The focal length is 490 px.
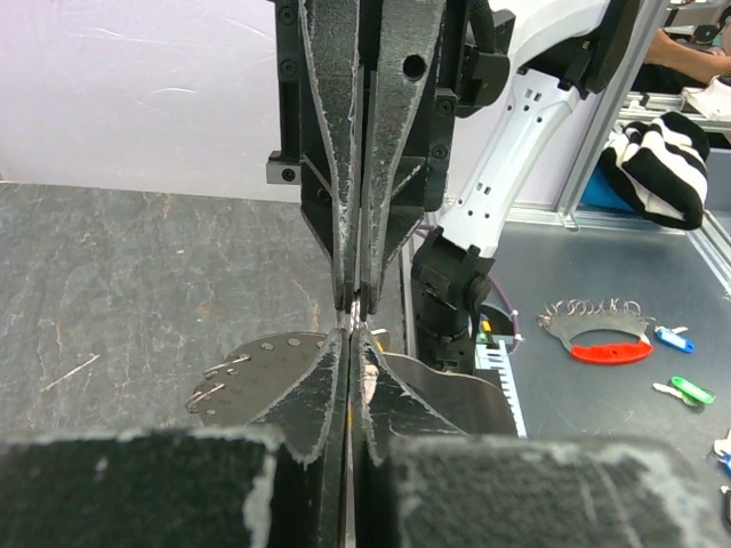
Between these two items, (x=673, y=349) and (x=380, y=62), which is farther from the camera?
(x=673, y=349)

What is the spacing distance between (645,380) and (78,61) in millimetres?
912

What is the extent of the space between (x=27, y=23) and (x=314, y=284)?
55.7cm

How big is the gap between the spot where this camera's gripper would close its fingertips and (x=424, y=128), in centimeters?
8.7

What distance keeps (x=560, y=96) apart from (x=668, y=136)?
0.509 metres

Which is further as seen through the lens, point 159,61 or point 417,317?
point 159,61

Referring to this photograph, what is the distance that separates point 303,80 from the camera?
7.15 inches

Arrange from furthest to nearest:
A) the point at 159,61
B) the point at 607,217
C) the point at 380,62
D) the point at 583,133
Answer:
the point at 607,217 → the point at 583,133 → the point at 159,61 → the point at 380,62

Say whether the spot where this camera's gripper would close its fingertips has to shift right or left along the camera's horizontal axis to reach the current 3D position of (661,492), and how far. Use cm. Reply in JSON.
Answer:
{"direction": "right", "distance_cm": 2.3}

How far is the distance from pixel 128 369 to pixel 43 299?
0.178m

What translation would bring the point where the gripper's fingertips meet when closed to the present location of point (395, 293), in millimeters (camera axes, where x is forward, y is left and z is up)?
(553, -47, -9)

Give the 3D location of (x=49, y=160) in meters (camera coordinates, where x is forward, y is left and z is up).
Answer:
(0.838, 0.547, 0.197)

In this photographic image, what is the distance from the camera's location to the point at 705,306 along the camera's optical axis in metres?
0.736

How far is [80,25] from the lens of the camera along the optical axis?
69.5 cm

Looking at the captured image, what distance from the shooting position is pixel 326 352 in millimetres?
121

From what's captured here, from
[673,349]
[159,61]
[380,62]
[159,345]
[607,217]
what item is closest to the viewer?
[380,62]

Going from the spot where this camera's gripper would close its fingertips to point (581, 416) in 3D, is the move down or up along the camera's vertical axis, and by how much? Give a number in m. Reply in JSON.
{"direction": "down", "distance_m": 0.146}

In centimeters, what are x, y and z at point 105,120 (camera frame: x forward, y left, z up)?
(79.0, 42.2, 25.0)

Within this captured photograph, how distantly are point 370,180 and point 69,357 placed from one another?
0.564 m

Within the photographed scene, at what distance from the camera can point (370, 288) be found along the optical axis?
14.3 centimetres

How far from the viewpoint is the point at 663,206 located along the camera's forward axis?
819mm

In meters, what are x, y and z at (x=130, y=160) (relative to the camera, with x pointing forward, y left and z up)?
(0.838, 0.404, 0.195)

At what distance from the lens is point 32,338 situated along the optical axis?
1.929 feet

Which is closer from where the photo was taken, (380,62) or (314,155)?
(380,62)

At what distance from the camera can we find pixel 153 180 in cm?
86.5

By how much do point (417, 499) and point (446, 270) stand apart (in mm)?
524

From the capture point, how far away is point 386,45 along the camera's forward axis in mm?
158
